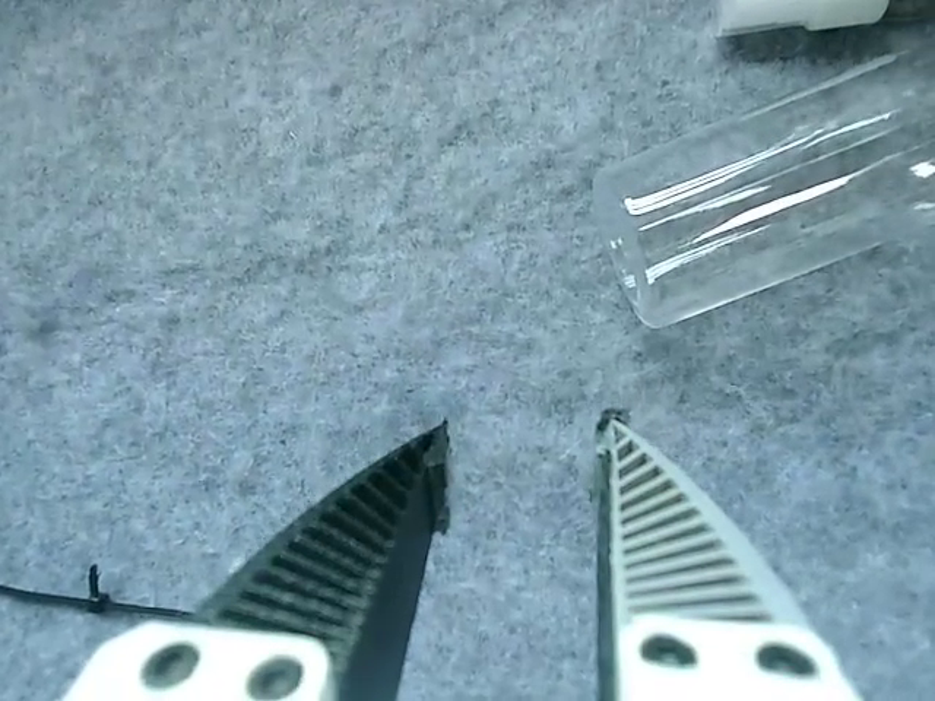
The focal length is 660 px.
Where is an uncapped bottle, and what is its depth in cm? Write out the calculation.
Position in the image: (776, 221)
Endpoints: (756, 109), (814, 269)
Apparent size = sqrt((814 - 756)^2 + (269 - 109)^2) = 170 px
True size ≈ 4.8 cm
Depth = focal length * true size / apparent size = 660 * 4.8 / 170 = 18.6 cm
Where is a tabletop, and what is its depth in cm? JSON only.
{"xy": [221, 221], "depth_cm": 20.9}
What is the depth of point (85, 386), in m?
0.209
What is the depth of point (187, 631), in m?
0.078
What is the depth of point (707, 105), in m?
0.189
